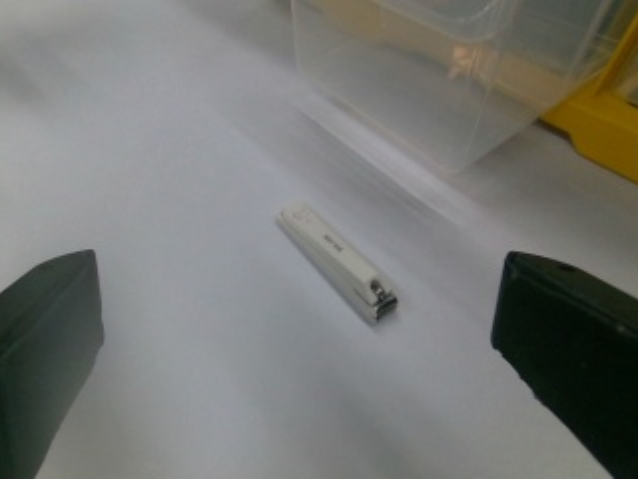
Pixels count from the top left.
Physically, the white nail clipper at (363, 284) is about 6.5 cm in length.
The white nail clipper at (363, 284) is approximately 1.8 cm in width.
